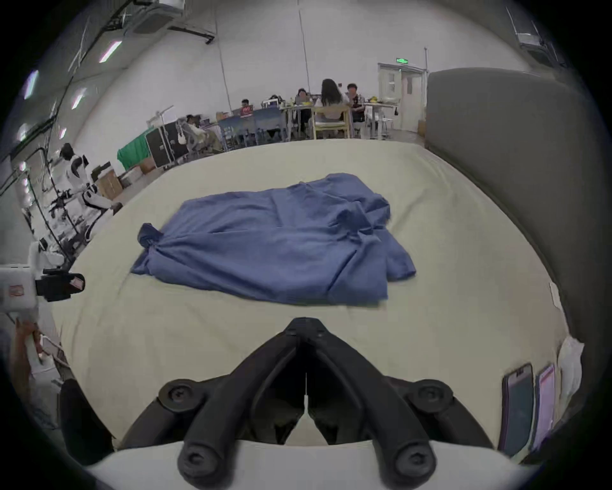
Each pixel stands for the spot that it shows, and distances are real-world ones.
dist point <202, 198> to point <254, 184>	0.187 metres
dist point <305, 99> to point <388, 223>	4.207 metres
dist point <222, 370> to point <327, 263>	0.218 metres
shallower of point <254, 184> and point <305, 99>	point <254, 184>
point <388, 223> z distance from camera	0.365 metres
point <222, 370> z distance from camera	0.184 metres
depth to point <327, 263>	0.277 metres
